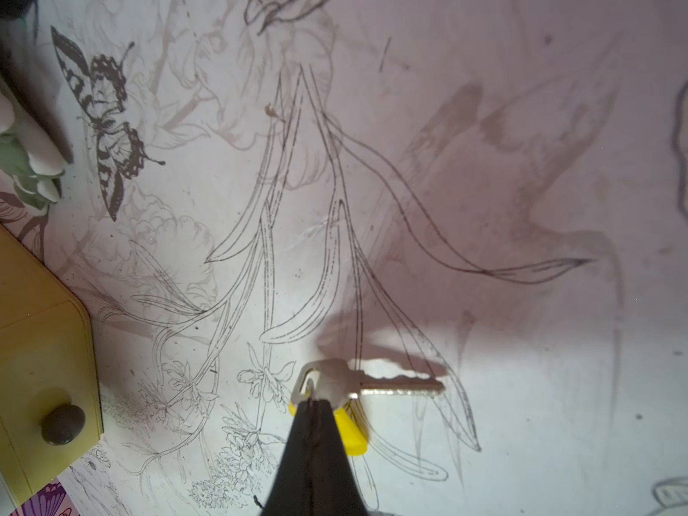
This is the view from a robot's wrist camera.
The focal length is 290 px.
How much distance separates the camera from pixel (x=637, y=410)?
Answer: 8.7 cm
Compute the norm of the vector from pixel (x=523, y=497) to pixel (x=289, y=128).
Answer: 14.4 cm
Let me know the depth of pixel (x=149, y=328).
Answer: 18.2 cm
farther from camera: pixel (x=523, y=497) or pixel (x=84, y=82)?
Answer: Pixel (x=84, y=82)
delta depth pixel (x=36, y=459) vs pixel (x=289, y=128)?
Answer: 13.2 cm
is pixel (x=238, y=44) further away than 20 cm from cam
(Y/N)
Answer: N
